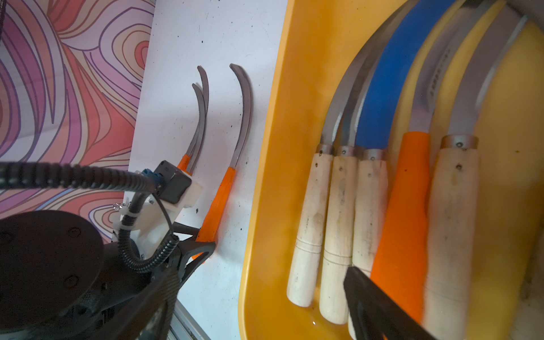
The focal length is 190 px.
(1) how far left-right is the blue blade at <414, 29> relative to the hand
1) 122 mm to the right
2) 122 mm to the left
Solution: 1
(2) How much further along its pointing direction must the tool tip go to reach the level of the shallow yellow plastic tray at <327, 27>?
1) 79 mm
2) 356 mm
3) 168 mm
4) 37 mm
Solution: 3
(3) What's the lateral misalignment of the shallow yellow plastic tray at <327, 27> relative to the jaws?
1) 62 mm to the right
2) 62 mm to the left
Solution: 1
(4) For the gripper to line up with the shallow yellow plastic tray at <327, 27>, what vertical move in the tool frame is needed?
1) 122 mm up
2) 122 mm down
Solution: 1
(5) For alignment with the blue blade at <414, 29>, how much vertical motion in the tool frame does the gripper need?
1) 115 mm up
2) 115 mm down
Solution: 1
